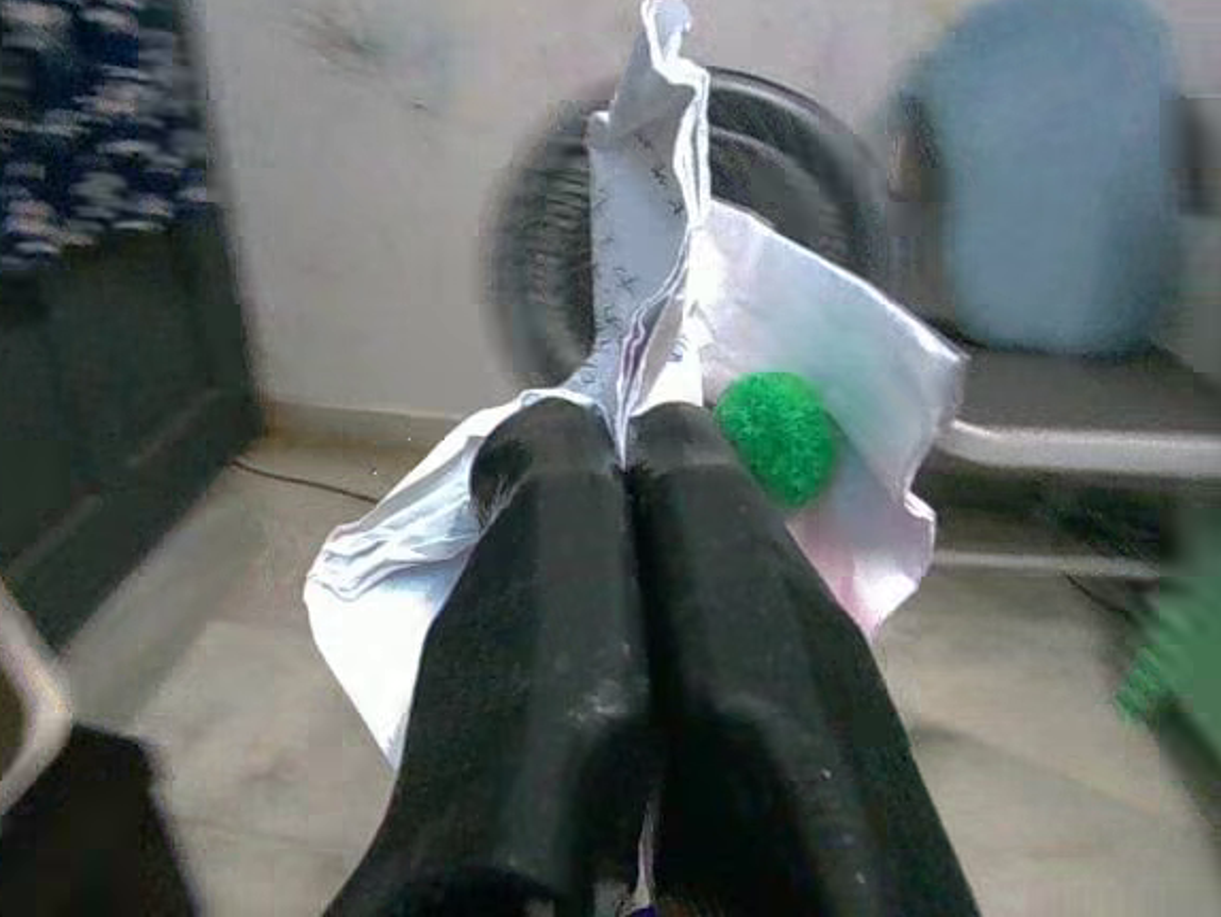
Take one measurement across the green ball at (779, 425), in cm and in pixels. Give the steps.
True span ~ 1.9 cm
Edge pixels: (746, 374), (822, 492)
Apparent span = sqrt((822 - 746)**2 + (492 - 374)**2) = 140 px
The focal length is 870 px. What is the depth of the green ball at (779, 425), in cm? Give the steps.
Depth = focal length * true span / apparent span = 870 * 1.9 / 140 = 11.8 cm
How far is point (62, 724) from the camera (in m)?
0.455
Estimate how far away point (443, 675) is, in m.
0.063
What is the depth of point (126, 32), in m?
1.045
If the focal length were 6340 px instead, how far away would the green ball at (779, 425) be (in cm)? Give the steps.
Depth = focal length * true span / apparent span = 6340 * 1.9 / 140 = 86.0 cm
